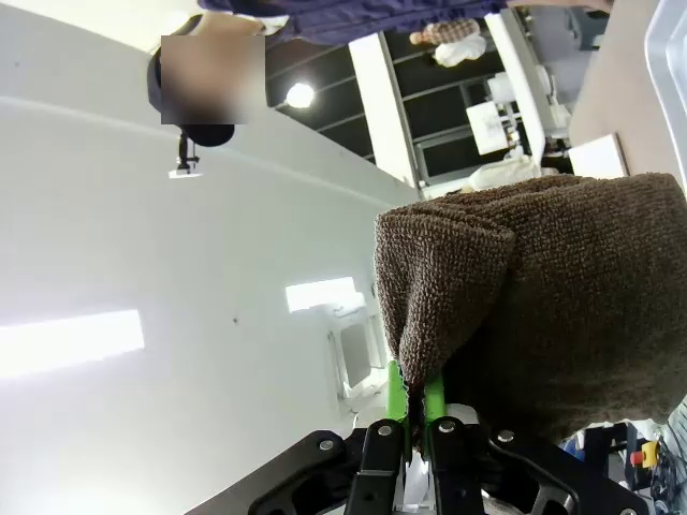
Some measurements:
I'm trying to figure out if the brown towel @ [537, 300] or the spot at [25, 401] is closer to the camera. Which?
Answer:
The brown towel @ [537, 300]
Which is nearest the camera out of the spot at [57, 24] and the spot at [418, 376]?
Answer:
The spot at [418, 376]
camera to the spot at [462, 388] distance pls
Answer:
13.0 cm
Depth check: which is nearer the camera, the spot at [307, 193] or the spot at [674, 285]?
Answer:
The spot at [674, 285]
Camera-to-spot at [224, 281] range?
Answer:
216.0 cm
